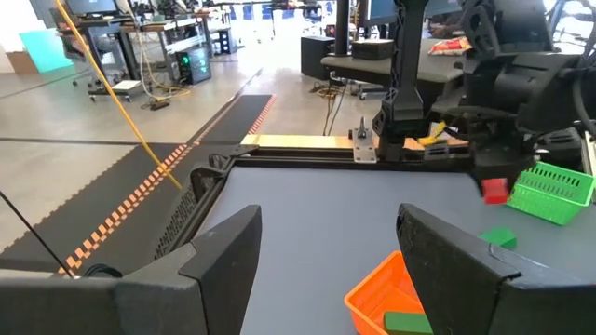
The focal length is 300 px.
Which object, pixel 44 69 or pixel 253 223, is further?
pixel 44 69

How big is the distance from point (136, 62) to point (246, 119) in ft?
7.085

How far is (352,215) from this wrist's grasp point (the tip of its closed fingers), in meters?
0.458

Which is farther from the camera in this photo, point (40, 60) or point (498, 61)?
point (40, 60)

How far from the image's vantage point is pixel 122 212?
1909 millimetres

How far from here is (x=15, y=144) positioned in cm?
284.2

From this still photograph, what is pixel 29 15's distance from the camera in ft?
14.484

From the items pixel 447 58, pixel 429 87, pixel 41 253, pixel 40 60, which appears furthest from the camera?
pixel 40 60

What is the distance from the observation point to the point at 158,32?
404.6 centimetres

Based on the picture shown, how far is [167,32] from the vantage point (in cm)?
427.8

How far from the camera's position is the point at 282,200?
1.972 ft

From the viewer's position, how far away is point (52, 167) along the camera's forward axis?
247.0 centimetres

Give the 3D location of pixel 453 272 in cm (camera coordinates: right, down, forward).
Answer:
(3.7, 2.5, 7.2)

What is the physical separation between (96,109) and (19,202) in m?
1.886

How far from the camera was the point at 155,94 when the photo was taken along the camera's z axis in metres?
4.049

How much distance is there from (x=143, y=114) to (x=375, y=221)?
3.521 metres

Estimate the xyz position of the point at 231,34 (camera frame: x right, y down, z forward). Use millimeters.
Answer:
(-1221, -2397, 5312)

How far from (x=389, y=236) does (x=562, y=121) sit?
28.3 cm

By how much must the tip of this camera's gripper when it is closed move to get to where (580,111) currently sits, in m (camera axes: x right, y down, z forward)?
(0.260, -0.076, 0.178)

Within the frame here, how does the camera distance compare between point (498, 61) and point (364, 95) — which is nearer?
point (498, 61)

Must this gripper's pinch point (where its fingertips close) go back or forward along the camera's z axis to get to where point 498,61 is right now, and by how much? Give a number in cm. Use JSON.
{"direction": "forward", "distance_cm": 22.6}

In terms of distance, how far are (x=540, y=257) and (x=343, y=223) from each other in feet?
0.994

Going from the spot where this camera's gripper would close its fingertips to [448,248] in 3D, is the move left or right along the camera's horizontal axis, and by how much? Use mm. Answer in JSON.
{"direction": "right", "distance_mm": 26}

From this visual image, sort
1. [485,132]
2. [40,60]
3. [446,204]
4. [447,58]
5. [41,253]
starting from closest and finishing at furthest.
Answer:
[485,132]
[446,204]
[447,58]
[41,253]
[40,60]

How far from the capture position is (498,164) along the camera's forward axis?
0.362 m

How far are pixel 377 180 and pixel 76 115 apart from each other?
396.5 cm

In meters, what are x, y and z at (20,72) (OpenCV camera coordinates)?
(-4.643, -1.627, 4.947)
